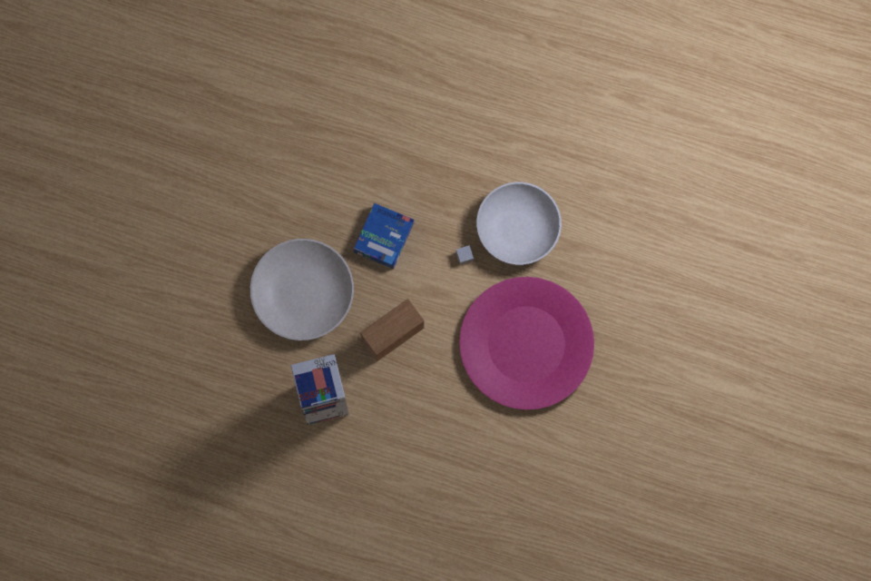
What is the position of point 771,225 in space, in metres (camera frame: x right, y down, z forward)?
(0.554, -0.107, 3.170)

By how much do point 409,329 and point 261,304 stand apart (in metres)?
0.250

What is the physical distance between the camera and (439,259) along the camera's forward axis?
3151 millimetres

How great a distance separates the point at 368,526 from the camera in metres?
3.063

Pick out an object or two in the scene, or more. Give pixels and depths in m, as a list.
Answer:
- bowl (301,289): 3.134 m

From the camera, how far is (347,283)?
3.119 metres

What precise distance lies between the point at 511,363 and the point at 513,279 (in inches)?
5.41

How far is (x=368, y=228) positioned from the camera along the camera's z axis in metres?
3.131

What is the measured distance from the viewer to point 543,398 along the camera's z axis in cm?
309.3

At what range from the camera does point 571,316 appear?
3.123m

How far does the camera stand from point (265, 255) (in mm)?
3116

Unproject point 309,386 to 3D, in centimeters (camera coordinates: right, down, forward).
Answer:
(-19.0, 14.5, 291.1)

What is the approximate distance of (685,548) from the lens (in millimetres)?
3062

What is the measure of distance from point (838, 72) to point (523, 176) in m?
0.561

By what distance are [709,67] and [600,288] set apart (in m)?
0.423
